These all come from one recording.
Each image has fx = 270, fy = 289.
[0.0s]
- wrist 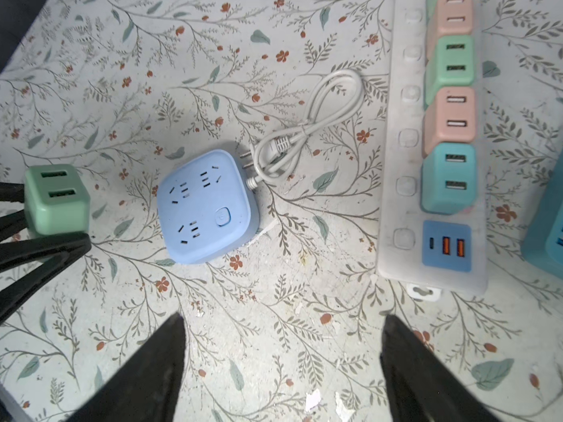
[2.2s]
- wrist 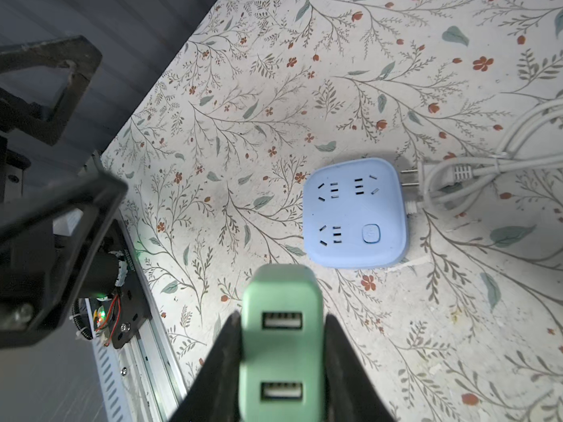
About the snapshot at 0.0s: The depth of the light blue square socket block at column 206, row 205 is 10.8 in.
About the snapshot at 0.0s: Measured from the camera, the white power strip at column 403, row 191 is 9.0 in away.
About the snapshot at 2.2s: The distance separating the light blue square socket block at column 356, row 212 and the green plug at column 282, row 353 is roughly 7.5 in.
